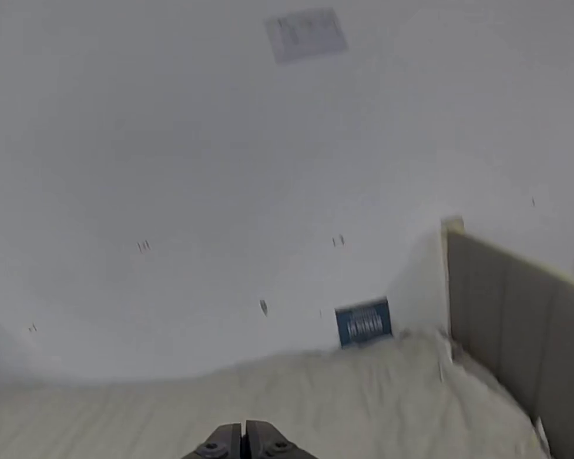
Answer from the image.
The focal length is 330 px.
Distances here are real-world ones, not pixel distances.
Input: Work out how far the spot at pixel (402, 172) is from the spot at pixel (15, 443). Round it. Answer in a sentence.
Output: The segment joining the spot at pixel (402, 172) and the spot at pixel (15, 443) has a length of 150 centimeters.
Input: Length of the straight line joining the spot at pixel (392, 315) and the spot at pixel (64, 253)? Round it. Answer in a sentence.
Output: The actual distance between the spot at pixel (392, 315) and the spot at pixel (64, 253) is close to 116 centimeters.
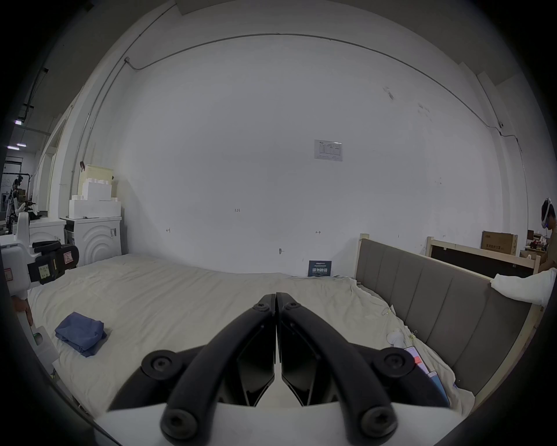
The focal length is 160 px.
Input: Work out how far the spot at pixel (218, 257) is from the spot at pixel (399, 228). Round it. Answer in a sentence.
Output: The segment joining the spot at pixel (218, 257) and the spot at pixel (399, 228) has a length of 151 centimeters.
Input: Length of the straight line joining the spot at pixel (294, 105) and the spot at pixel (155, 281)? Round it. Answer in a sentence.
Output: The actual distance between the spot at pixel (294, 105) and the spot at pixel (155, 281) is close to 163 centimeters.
